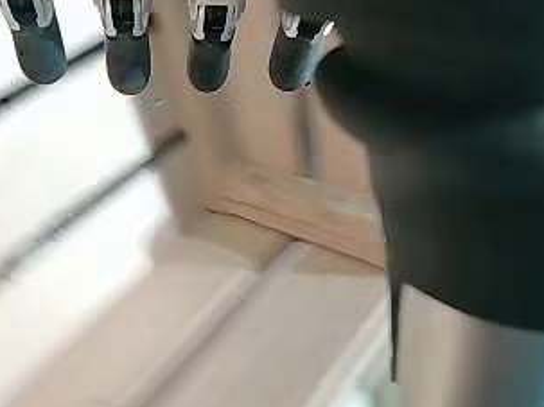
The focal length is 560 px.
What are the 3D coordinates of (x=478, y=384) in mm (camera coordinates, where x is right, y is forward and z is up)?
(22, 66, -20)

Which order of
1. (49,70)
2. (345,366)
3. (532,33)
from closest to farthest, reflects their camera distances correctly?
1. (532,33)
2. (49,70)
3. (345,366)

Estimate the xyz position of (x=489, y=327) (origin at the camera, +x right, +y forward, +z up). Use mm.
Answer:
(21, 62, -13)

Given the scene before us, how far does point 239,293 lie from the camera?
321 mm

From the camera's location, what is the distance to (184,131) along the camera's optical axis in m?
0.310

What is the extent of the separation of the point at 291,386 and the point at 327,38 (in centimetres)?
17.1

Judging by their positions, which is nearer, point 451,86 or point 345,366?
point 451,86

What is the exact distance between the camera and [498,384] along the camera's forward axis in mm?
65

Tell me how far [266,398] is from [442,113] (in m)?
0.234

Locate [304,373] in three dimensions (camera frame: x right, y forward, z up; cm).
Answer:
(1.5, 27.5, -8.2)

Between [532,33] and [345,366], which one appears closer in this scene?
[532,33]

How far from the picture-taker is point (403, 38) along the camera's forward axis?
55mm

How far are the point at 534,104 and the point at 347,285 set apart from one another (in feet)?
0.888

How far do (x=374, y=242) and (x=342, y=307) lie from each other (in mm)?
39

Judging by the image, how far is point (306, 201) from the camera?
32.8 centimetres

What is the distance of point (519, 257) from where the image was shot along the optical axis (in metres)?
0.057

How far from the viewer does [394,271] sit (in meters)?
0.069

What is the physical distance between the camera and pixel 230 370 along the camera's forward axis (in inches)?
11.05

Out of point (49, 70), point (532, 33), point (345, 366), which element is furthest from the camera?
point (345, 366)

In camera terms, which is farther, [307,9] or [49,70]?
[49,70]

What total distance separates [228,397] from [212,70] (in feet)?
0.535

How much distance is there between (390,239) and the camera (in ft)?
0.222

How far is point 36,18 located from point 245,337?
201mm
